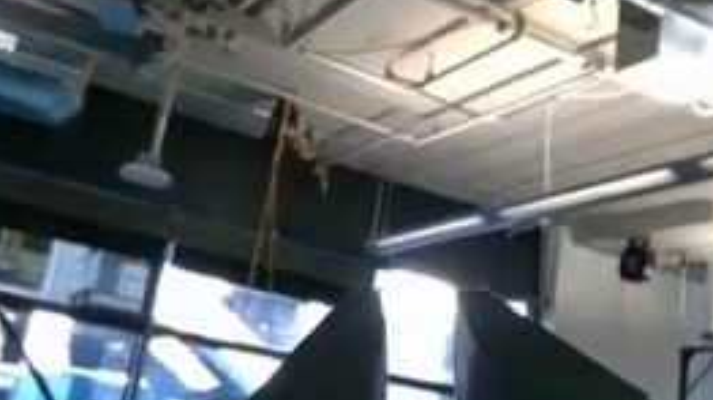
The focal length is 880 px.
Next, the distance between the spot at (706, 170) and the spot at (232, 31). In m, please. Tell me briefly.
Straight line: 2.25 m.
Tell me the distance between the camera and the spot at (232, 31). In m, please. Tell me briefly.
The spot at (232, 31) sits about 4.16 m away.
Which has the larger depth value, the spot at (706, 170) or the spot at (510, 186)? Tell me briefly.
The more distant is the spot at (510, 186).
Can you tell how far the spot at (44, 232) is from the camera? In m, please. Tell me briefly.
It's about 4.79 m away.
Camera-to-spot at (229, 330) range? In m, please. Tell me briefly.
Its depth is about 5.09 m.
the depth at the spot at (477, 14)? In m, please. Tell me briefly.
It's about 3.85 m away.
depth of the spot at (670, 74)
In m, please. Tell me briefly.
Depth: 3.29 m.
